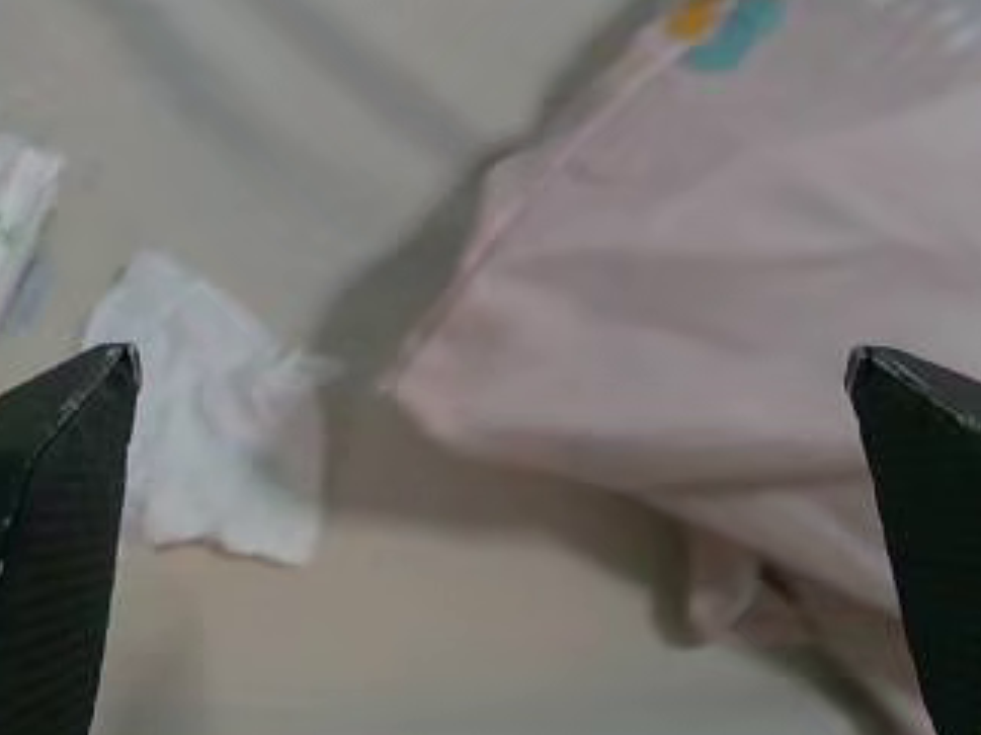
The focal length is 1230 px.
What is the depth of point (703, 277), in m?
0.260
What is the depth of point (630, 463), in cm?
26.7
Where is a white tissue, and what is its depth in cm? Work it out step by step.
Position in the image: (226, 454)
Opposite edges: (196, 542), (211, 285)
Size in pixels = √((211 − 196)² + (542 − 285)²) = 257 px
Actual size ≈ 7.6 cm
Distance = focal length × actual size ÷ size in pixels = 1230 × 7.6 ÷ 257 = 36.4 cm
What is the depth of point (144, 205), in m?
0.386
